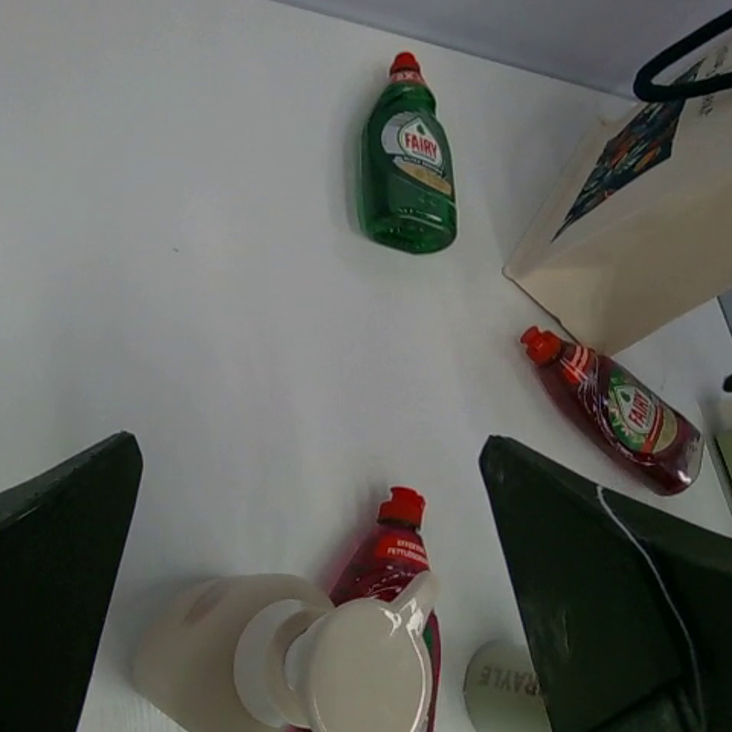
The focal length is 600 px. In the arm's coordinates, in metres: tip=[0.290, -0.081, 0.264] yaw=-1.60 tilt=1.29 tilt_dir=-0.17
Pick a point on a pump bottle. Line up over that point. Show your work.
Pump bottle: at (244, 656)
Going straight down, the gripper lands at: (134, 543)
Error right in the picture ≈ 0.023 m
Error up in the picture ≈ -0.054 m
Picture right, in the arm's axes = (cos(yaw), sin(yaw)) = (cos(-1.60), sin(-1.60)) = (-0.029, -1.000)
Picture up, in the arm's axes = (-sin(yaw), cos(yaw)) = (1.000, -0.029)
Move = error right × picture right + error up × picture up = 0.023 × (-0.029, -1.000) + (-0.054) × (1.000, -0.029) = (-0.055, -0.021) m
New position = tip + move = (0.290, -0.081) + (-0.055, -0.021) = (0.235, -0.102) m
Distance to move = √((-0.055)² + (-0.021)²) = 0.059 m
Already lined up (within 0.02 m)? 0.059 ≥ 0.02, so no
